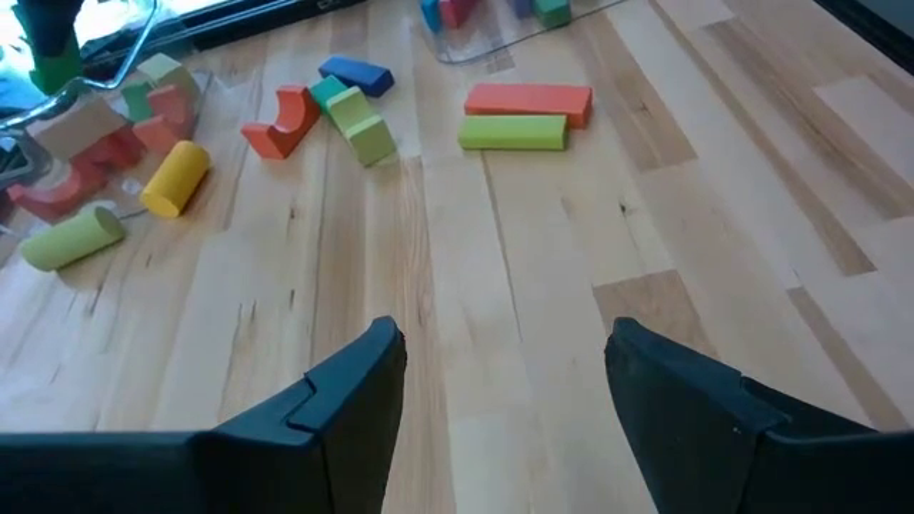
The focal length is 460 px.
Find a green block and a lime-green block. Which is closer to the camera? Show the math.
Green block: pixel (350, 109), depth ≈ 36.4 cm
Lime-green block: pixel (490, 133), depth ≈ 32.7 cm
Depths: 32.7 < 36.4
Closer: lime-green block
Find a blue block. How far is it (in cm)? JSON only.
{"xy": [360, 73], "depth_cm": 40.3}
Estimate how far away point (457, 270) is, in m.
0.28
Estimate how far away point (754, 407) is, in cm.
6.3
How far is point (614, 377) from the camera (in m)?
0.10
